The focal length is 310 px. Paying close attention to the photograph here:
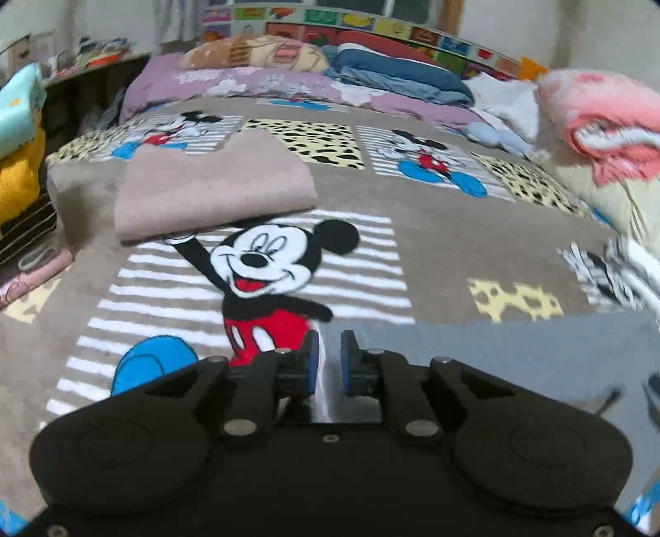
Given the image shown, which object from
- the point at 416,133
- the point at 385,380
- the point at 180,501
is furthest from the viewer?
the point at 416,133

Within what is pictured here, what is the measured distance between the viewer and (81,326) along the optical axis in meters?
0.203

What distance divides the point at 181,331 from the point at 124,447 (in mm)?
196

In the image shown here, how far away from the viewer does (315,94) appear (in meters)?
0.936

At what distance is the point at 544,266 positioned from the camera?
0.373 meters

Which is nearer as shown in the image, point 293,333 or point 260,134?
point 293,333

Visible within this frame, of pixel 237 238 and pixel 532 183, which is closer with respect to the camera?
pixel 237 238

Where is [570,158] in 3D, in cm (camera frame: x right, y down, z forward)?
(75.5, -34.0, 70.7)

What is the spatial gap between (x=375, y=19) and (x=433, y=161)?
3.520ft

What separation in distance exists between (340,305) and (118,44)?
173.4 cm

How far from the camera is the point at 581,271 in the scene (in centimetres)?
38.0

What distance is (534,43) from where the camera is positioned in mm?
1112

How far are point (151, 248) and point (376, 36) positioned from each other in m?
1.403

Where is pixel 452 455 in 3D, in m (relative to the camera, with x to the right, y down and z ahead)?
(0.025, 0.038, 0.050)

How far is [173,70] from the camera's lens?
0.936 meters

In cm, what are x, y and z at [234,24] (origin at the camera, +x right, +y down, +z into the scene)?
(-46.5, -116.5, 108.9)

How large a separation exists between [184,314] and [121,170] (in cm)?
37.7

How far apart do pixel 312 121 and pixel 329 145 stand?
204 mm

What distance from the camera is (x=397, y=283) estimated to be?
301mm

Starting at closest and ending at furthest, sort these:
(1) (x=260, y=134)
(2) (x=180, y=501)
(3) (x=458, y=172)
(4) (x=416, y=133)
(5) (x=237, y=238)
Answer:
(2) (x=180, y=501), (5) (x=237, y=238), (1) (x=260, y=134), (3) (x=458, y=172), (4) (x=416, y=133)

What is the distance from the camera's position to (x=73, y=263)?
0.258m

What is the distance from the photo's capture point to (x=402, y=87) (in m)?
0.963

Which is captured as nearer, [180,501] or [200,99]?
[180,501]
